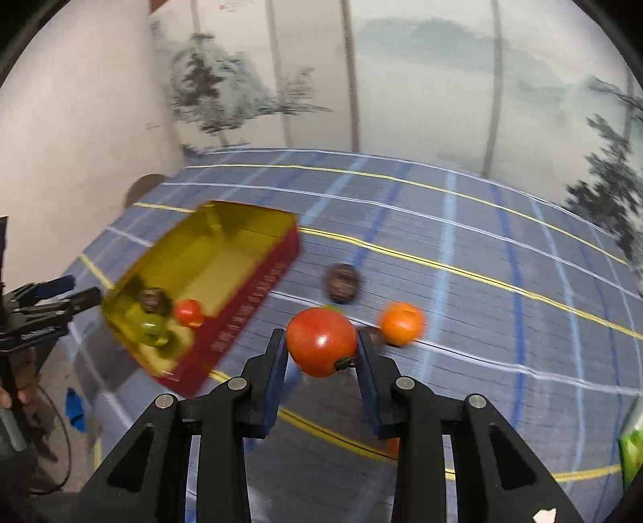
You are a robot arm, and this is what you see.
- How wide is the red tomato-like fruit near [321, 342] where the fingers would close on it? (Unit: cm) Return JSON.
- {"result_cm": 3.0}
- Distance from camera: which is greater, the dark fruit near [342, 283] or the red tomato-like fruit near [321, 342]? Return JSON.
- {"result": "dark fruit"}
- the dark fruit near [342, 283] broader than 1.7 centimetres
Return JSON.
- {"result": true}
